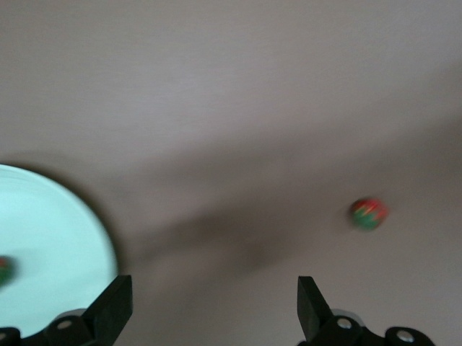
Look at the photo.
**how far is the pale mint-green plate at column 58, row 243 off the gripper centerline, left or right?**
6.1in left

